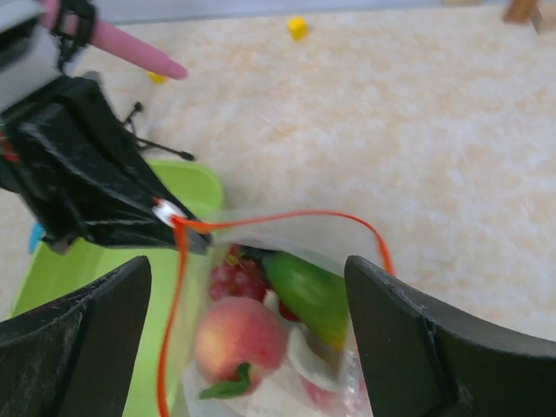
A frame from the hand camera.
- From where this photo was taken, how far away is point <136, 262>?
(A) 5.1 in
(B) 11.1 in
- A
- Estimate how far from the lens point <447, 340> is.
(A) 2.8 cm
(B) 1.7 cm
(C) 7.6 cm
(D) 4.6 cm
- C
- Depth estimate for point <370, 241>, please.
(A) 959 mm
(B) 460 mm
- B
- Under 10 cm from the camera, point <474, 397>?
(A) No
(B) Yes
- B
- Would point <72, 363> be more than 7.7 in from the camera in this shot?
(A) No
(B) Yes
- A
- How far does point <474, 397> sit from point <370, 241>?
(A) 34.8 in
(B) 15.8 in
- B
